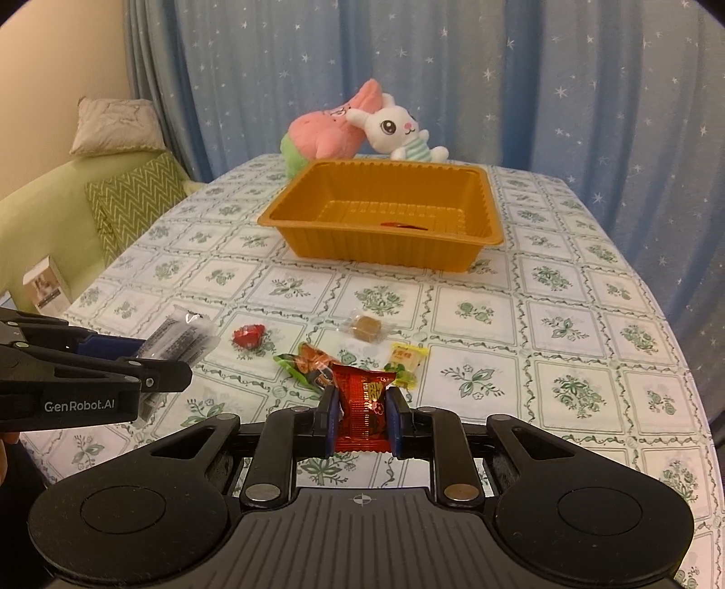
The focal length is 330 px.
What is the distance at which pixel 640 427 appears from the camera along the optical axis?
0.207m

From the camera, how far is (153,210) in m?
1.085

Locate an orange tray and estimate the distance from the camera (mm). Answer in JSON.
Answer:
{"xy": [308, 240], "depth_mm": 386}

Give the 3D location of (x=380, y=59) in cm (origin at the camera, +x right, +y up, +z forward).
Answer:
(4.9, 66.9, 70.8)

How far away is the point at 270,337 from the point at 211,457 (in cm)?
25.6

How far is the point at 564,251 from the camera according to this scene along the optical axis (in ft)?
1.343

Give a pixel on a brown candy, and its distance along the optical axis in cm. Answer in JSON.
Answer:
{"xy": [366, 327], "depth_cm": 30.8}

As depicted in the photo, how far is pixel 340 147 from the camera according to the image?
53.1 centimetres

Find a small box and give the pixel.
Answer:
[45, 290]

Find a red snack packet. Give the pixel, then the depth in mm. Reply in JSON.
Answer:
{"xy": [365, 410], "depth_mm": 130}

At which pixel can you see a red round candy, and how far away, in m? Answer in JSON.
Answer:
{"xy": [248, 338], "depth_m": 0.292}

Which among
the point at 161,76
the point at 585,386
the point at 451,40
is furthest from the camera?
the point at 161,76

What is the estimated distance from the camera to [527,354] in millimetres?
286

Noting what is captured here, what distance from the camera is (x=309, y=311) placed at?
13.48 inches

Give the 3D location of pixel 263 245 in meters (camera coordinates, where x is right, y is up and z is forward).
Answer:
(-0.135, 0.094, 0.448)

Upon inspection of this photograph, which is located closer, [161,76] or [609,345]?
[609,345]

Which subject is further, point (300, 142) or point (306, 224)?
point (300, 142)

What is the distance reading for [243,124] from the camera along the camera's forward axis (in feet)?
3.529

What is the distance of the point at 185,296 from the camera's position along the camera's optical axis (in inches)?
14.53

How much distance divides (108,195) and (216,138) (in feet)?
1.662

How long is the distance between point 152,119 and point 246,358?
4.711 ft

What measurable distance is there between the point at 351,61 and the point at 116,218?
98.5 cm

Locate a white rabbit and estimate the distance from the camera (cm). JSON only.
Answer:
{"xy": [399, 132], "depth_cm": 54.7}
